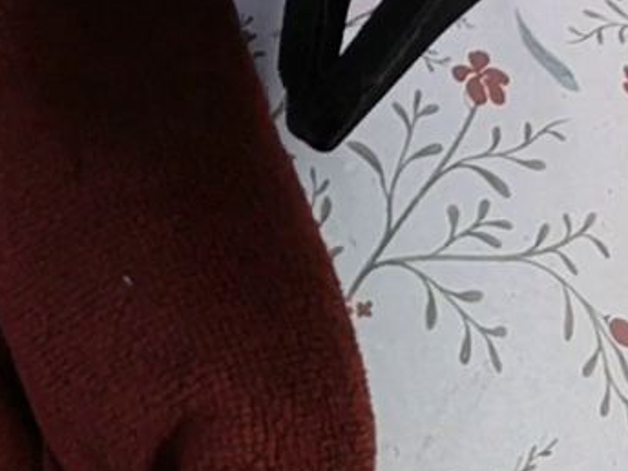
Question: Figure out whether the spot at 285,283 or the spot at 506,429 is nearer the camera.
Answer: The spot at 285,283.

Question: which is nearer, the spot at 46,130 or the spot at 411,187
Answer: The spot at 46,130.

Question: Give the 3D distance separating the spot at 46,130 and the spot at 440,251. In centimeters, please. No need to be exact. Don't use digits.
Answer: Nine centimetres.

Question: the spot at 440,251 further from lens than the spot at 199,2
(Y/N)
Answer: Y.

